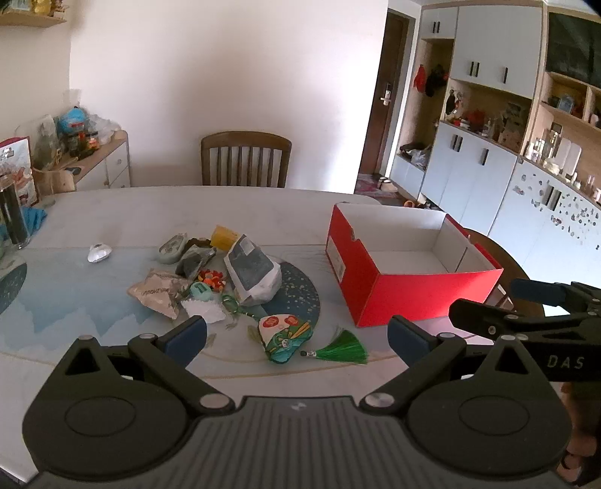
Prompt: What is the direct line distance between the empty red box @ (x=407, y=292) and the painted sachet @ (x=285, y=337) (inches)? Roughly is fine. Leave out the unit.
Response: 7

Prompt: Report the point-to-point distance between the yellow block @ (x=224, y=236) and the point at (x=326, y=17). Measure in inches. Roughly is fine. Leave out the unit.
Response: 50

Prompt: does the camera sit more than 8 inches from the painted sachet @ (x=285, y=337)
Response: yes

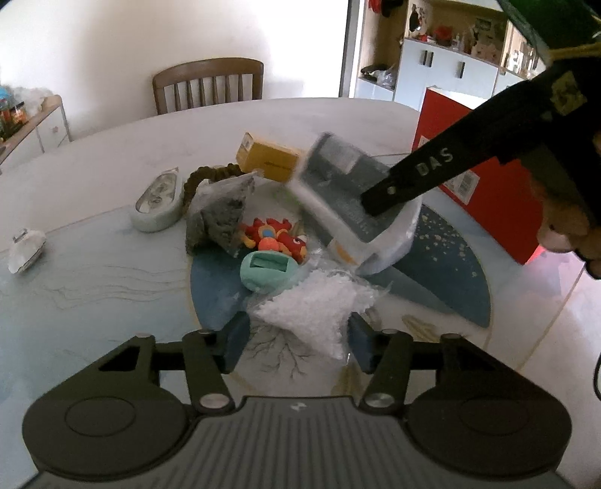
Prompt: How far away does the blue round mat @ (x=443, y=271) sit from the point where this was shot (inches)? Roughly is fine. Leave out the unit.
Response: 8

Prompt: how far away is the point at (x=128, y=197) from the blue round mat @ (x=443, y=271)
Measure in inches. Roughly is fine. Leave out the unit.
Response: 12

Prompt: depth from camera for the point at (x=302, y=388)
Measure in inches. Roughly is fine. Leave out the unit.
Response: 6

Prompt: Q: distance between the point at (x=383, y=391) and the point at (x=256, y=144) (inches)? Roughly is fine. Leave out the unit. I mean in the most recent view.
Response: 8

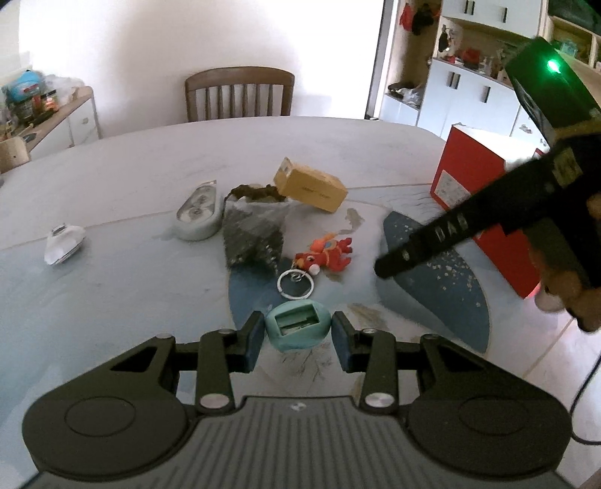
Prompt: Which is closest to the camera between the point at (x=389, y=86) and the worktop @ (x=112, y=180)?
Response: worktop @ (x=112, y=180)

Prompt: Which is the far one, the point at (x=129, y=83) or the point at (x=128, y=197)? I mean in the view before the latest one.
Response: point at (x=129, y=83)

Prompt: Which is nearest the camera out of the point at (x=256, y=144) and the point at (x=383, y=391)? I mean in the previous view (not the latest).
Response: point at (x=383, y=391)

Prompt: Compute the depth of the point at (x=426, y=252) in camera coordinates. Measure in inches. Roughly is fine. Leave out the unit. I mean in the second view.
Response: 9

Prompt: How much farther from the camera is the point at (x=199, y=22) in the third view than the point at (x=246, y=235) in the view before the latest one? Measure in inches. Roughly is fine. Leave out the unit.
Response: 22

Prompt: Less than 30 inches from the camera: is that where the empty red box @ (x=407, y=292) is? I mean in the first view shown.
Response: yes

